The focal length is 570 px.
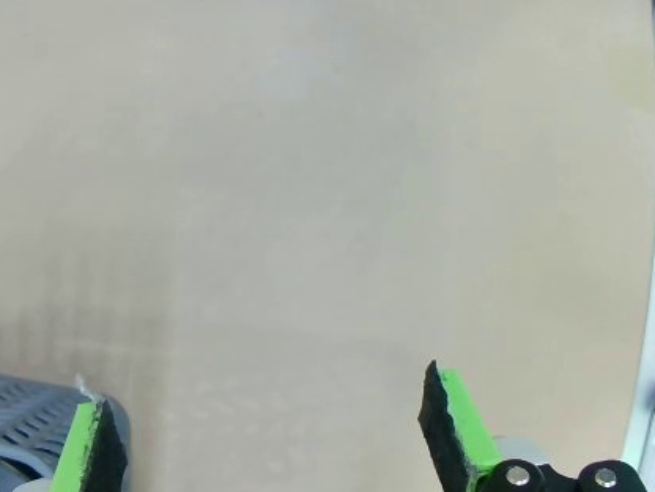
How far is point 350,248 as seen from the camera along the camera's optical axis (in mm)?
313

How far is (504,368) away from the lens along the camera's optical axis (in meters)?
0.319

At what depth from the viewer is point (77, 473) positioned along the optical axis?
0.099 meters

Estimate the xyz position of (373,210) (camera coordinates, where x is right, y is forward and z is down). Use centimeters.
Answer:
(2.6, 31.4, -1.9)

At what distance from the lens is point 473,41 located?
32.0 cm

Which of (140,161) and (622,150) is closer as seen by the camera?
(140,161)

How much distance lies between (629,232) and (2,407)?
0.365m

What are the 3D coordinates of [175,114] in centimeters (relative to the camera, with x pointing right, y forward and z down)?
(-8.4, 30.5, -7.4)

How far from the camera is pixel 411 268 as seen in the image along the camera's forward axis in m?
0.315

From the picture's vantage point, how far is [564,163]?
0.324 m

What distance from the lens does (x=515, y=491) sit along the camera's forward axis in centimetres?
8.9

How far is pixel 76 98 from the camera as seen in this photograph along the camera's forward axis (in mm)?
300

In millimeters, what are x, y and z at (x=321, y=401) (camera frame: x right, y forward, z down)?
(-2, 310, 86)

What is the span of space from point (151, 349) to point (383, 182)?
0.158 m

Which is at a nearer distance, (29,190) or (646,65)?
(29,190)

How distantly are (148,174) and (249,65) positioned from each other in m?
0.083

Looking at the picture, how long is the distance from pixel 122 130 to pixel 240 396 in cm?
16.3

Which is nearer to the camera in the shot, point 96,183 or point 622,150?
point 96,183

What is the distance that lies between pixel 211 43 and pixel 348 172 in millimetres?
107

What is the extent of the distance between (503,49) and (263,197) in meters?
0.169

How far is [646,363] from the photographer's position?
47.9cm
